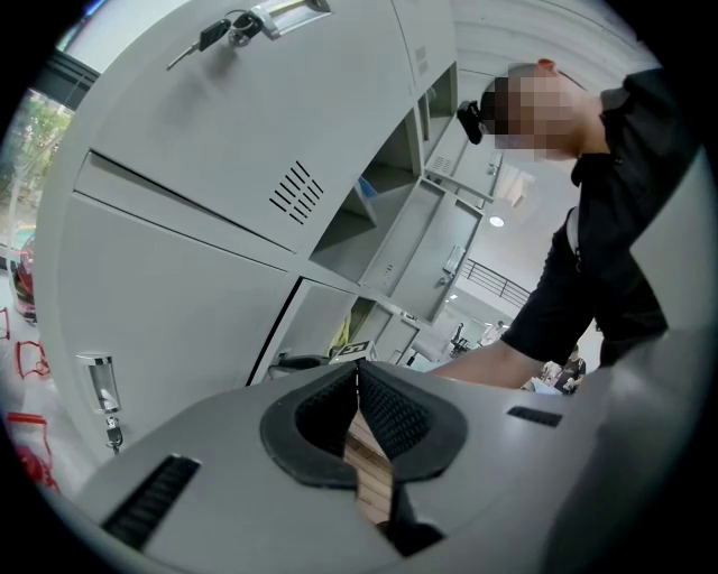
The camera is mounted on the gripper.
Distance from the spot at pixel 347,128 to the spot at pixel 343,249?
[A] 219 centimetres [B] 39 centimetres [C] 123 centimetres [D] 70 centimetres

[B]

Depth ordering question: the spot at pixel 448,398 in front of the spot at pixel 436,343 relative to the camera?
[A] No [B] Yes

[B]

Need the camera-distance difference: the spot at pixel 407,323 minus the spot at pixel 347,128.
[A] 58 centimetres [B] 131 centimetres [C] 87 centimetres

[A]

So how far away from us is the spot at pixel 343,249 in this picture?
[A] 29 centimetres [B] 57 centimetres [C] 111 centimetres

[B]

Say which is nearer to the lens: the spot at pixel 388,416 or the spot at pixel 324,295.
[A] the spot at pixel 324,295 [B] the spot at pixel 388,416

[B]

